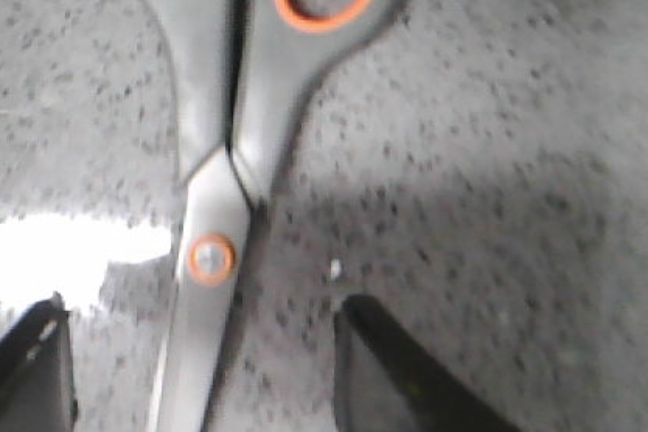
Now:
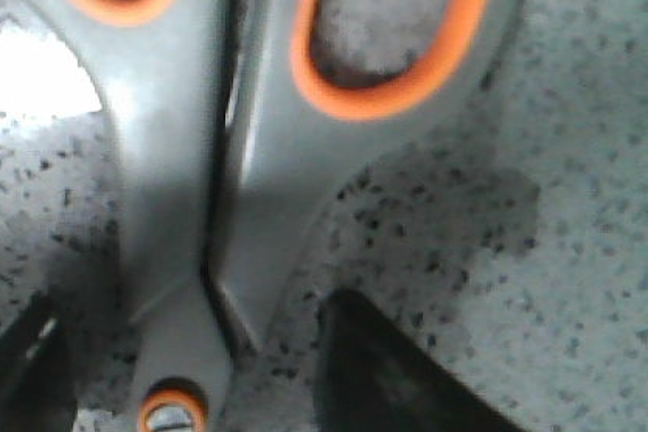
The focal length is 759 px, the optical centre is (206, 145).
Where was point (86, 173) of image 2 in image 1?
[154, 95]
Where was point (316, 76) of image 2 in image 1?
[292, 9]
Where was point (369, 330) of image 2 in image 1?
on the gripper
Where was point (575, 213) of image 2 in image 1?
[481, 106]
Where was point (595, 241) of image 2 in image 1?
[500, 128]
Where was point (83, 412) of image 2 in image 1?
[150, 272]
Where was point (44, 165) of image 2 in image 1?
[127, 91]
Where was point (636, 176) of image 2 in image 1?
[519, 79]
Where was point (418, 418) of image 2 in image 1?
on the gripper
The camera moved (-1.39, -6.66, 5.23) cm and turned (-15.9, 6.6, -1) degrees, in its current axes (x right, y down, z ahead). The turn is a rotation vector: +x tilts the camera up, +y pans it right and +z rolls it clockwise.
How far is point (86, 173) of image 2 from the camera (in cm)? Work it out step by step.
Same point in image 1: (154, 95)
Lens distortion: small
Corrected for the turn = (154, 95) rotated by (15.9, -6.6, 1) degrees = (61, -131)
Shift in y = -131 - 173 = -304 px
Pixels from centre = -131 - 145 = -276 px
Depth = (focal length × move down - pixels from centre × move ahead) / shift = (759 × (-6.66) - (-276) × 5.23) / (-304) = (-5054.94 - (-1443.48)) / (-304) = -3611.46 / (-304) = 11.9 cm
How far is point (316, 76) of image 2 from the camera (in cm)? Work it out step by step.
Same point in image 1: (292, 9)
Lens distortion: small
Corrected for the turn = (292, 9) rotated by (15.9, -6.6, 1) degrees = (212, -224)
Shift in y = -224 - 76 = -300 px
Pixels from centre = -224 - 145 = -369 px
Depth = (focal length × move down - pixels from centre × move ahead) / shift = (759 × (-6.66) - (-369) × 5.23) / (-300) = (-5054.94 - (-1929.87)) / (-300) = -3125.07 / (-300) = 10.4 cm
